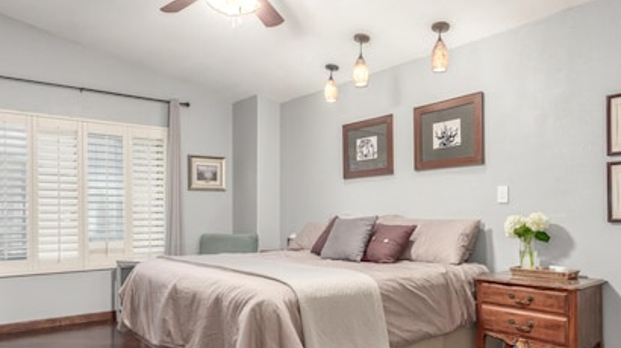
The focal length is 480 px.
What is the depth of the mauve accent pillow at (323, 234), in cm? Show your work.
Endpoints: (334, 216), (316, 255)
True size ≈ 37.5 cm
Size in the image = sqrt((334 - 316)^2 + (255 - 216)^2) = 43 px
Distance from the camera = focal length * true size / size in the image = 480 * 37.5 / 43 = 418.6 cm
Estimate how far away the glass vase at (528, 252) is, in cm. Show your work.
Endpoints: (528, 239), (528, 269)
True size ≈ 19.4 cm
Size in the image = 269 - 239 = 30 px
Distance from the camera = focal length * true size / size in the image = 480 * 19.4 / 30 = 310.4 cm
